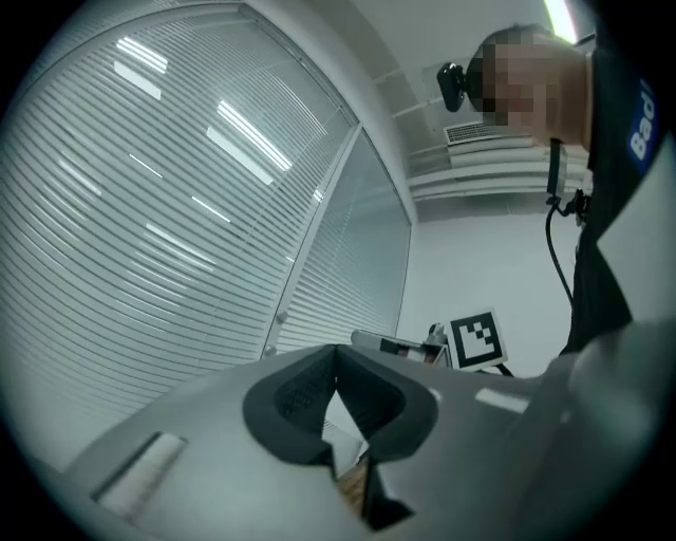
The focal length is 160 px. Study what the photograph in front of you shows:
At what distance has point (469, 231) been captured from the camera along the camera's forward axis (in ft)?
3.876

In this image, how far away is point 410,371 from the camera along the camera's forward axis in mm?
65

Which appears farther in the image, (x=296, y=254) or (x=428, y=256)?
(x=428, y=256)

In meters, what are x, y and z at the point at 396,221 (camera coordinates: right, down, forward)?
(0.438, -0.350, 1.125)

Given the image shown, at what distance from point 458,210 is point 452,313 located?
1.065m

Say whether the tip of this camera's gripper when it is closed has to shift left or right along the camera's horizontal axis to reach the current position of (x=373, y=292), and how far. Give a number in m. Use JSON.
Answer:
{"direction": "right", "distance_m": 0.184}

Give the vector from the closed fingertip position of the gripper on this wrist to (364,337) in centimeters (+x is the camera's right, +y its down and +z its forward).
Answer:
(2.9, 4.2, 9.7)

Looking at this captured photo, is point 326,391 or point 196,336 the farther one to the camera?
point 196,336

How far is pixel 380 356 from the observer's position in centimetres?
8.4

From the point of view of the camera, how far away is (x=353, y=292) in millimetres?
709

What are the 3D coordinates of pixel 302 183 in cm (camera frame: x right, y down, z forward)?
(-12.3, -29.5, 50.9)

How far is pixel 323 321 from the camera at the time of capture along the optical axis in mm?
571

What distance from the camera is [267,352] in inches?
15.35

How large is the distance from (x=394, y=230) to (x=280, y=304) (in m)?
0.942

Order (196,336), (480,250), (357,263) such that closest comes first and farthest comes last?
(196,336) → (357,263) → (480,250)

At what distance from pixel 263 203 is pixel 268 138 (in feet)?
0.743

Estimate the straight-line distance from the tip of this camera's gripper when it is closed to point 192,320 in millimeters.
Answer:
380

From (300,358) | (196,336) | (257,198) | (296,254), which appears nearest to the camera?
(300,358)

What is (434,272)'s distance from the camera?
46.39 inches

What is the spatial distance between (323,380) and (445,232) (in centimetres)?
163.2

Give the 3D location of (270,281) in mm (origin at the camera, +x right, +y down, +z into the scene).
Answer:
(-192, 39, 436)

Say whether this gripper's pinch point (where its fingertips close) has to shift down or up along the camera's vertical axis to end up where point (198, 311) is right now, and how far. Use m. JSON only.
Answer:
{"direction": "down", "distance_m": 0.045}

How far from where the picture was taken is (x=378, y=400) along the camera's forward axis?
0.065 meters

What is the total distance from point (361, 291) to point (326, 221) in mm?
371

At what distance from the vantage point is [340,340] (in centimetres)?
63.8

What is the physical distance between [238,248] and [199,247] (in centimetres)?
9.5

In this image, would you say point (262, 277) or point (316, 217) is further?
point (316, 217)
